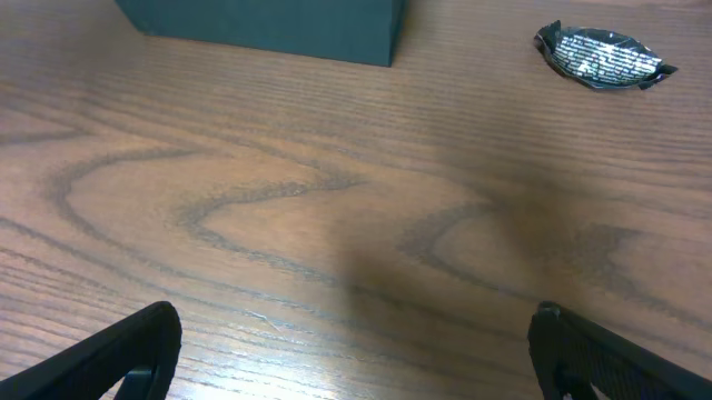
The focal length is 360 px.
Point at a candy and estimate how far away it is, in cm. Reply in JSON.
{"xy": [602, 56], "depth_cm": 22.4}
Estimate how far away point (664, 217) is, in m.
0.204
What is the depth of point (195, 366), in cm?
18.9
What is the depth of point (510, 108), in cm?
23.7
